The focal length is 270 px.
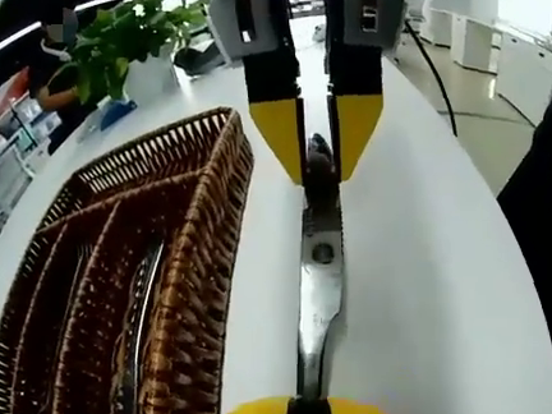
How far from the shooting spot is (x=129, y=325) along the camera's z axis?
6.09 inches

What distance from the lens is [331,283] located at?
117 millimetres

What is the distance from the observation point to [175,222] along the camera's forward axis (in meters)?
0.20

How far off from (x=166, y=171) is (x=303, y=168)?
19.7 cm

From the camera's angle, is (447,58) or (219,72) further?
(447,58)

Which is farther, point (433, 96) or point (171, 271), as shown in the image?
point (433, 96)

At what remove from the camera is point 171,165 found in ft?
0.91

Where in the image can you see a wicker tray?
(188,306)

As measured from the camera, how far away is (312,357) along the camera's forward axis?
0.352ft

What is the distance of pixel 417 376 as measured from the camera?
0.321ft

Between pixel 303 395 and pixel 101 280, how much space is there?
14.8cm

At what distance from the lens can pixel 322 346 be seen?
0.358 feet

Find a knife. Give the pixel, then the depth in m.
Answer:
(318, 280), 0.119 m

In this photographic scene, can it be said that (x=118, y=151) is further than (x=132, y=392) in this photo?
Yes

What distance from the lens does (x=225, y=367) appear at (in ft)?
0.42

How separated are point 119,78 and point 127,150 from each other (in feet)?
1.30

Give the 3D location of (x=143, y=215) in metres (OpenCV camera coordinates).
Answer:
(-0.104, 0.002, 0.195)

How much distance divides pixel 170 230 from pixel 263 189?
0.268ft

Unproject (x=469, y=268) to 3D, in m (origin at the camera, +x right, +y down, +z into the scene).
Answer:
(0.115, 0.032, 0.128)
